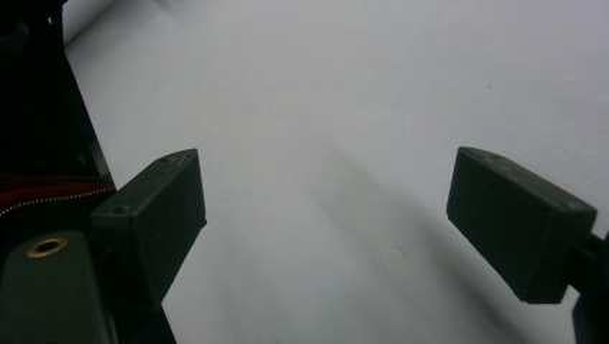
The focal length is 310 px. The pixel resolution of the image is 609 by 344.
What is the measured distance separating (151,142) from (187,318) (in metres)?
0.13

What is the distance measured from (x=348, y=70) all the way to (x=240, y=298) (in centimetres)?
13.5

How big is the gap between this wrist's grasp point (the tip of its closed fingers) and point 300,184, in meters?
0.05

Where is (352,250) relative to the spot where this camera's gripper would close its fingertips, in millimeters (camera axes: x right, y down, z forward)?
(12, 24, 19)

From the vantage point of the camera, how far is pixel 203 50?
0.26 metres

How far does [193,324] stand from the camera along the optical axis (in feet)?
0.47

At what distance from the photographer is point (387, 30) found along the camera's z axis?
18.5cm

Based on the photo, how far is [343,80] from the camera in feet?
0.59

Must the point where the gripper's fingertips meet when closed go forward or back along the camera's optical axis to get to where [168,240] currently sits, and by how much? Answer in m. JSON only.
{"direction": "back", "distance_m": 0.035}

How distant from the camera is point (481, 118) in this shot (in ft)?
0.45

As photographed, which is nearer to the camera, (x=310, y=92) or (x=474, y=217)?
(x=474, y=217)

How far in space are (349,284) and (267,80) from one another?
13.9cm

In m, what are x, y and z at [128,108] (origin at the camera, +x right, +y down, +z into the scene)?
(-0.146, -0.054, 0.259)

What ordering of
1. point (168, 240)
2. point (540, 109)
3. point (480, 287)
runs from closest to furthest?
point (168, 240), point (480, 287), point (540, 109)

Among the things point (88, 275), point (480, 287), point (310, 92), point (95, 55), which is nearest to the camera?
point (88, 275)

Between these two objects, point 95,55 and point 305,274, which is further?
point 95,55

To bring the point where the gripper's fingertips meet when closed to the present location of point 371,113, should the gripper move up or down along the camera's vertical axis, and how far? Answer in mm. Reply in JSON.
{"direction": "up", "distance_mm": 39}

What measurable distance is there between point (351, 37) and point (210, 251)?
0.15 meters

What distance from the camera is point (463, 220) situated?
0.306ft

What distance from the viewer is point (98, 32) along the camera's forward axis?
0.36 m

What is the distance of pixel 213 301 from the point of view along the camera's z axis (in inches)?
5.73

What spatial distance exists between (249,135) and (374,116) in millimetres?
75

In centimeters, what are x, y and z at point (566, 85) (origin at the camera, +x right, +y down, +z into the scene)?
(11.0, -3.7, 12.9)

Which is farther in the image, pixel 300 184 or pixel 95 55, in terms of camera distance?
pixel 95 55

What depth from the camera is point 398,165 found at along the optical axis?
0.14 meters

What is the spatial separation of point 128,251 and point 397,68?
6.06 inches

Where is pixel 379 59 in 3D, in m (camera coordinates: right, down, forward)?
(0.044, -0.064, 0.176)
